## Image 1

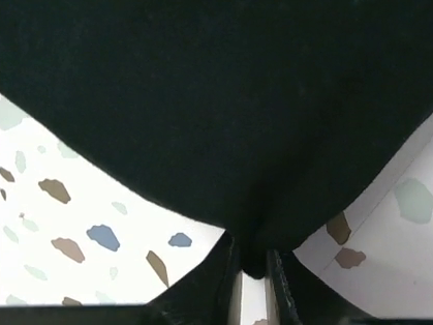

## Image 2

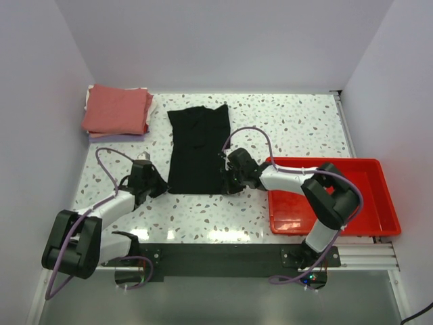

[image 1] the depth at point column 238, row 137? around 14.3 cm
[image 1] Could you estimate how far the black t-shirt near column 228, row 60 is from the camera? around 13.8 cm
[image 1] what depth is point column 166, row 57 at around 14.8 cm
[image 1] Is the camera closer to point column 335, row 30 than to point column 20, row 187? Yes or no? yes
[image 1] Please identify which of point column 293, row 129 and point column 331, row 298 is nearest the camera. point column 331, row 298
